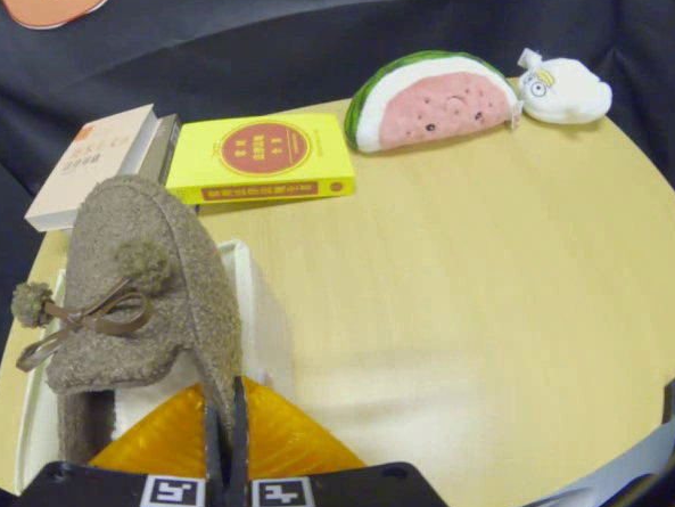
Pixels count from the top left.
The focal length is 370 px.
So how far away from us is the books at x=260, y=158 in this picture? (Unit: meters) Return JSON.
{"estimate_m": 0.497}
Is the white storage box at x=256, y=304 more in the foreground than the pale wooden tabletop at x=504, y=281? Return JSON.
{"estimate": true}
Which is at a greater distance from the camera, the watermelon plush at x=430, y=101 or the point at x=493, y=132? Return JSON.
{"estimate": "point at x=493, y=132"}
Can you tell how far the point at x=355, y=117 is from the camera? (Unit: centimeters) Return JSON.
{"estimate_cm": 53.3}
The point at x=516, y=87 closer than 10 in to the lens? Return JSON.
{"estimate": false}
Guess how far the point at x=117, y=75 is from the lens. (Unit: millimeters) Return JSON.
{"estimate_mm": 598}
